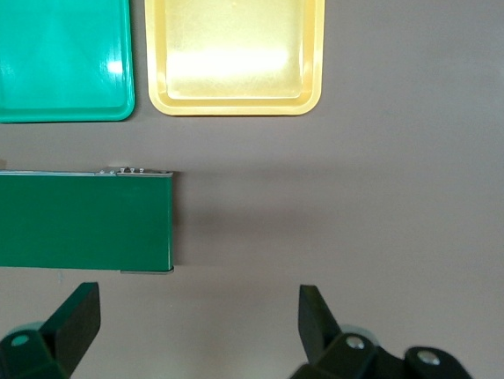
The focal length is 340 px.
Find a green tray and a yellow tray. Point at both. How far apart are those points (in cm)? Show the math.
Green tray: pixel (47, 26), depth ~ 53.2 cm
Yellow tray: pixel (235, 22), depth ~ 52.4 cm
Difference in the image plane ~ 29.5 cm
Depth difference = 53.2 - 52.4 = 0.8 cm
Straight-line distance = sqrt(difference in the image plane**2 + depth difference**2) = sqrt(29.5**2 + 0.8**2) = 29.5 cm
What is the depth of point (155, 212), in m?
0.514
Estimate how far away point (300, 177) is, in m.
0.565
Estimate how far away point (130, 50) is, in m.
0.519
